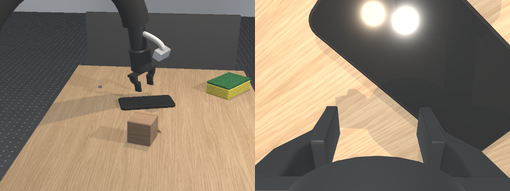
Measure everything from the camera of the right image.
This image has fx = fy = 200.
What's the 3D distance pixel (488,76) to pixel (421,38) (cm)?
5 cm
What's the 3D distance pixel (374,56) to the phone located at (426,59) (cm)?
3 cm
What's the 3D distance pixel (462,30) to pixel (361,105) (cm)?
8 cm
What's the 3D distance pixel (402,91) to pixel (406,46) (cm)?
3 cm
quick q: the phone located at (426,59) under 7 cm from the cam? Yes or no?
no
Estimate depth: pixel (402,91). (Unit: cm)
13 cm
